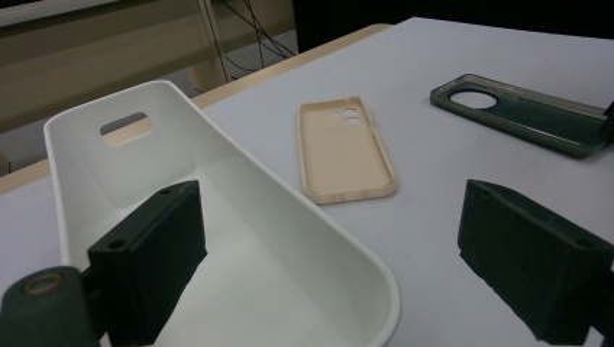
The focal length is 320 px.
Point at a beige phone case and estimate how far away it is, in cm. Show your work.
Position in the image: (346, 168)
Edges: (300, 155), (382, 145)
Size in pixels = √((382 - 300)² + (155 - 145)²) = 83 px
Real size ≈ 8.6 cm
Distance = focal length × real size / size in pixels = 320 × 8.6 / 83 = 33.2 cm
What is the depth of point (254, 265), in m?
0.23
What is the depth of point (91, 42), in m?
1.33
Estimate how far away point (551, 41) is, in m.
0.47
